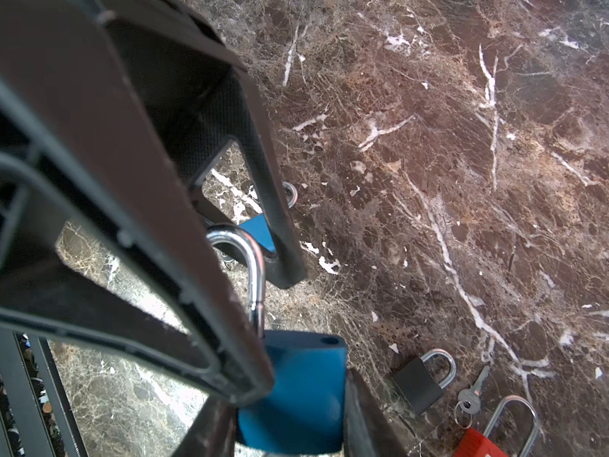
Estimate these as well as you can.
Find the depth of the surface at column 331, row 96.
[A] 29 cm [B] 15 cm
[A] 29 cm
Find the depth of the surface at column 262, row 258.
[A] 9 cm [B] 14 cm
[A] 9 cm
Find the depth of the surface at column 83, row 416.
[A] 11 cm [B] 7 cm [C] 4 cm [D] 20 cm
[D] 20 cm
